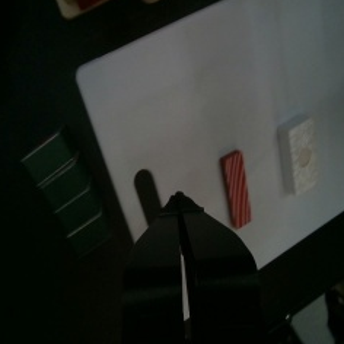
Estimate the distance from the camera to pixel (x=6, y=57). Give it in inches.
=> 8.2 inches
Where along the depth axis is the salmon near (x=238, y=188), counting from the camera? Give it in inches.
=> 11.0 inches
Distance from the white board near (x=160, y=99) to the salmon near (x=238, y=188)? Give it in inches.
=> 4.8 inches
Please report the distance between the lens and the white board near (x=160, y=99). Give it in inches.
=> 9.6 inches
depth of pixel (x=153, y=122)
Give it in inches.
=> 9.7 inches
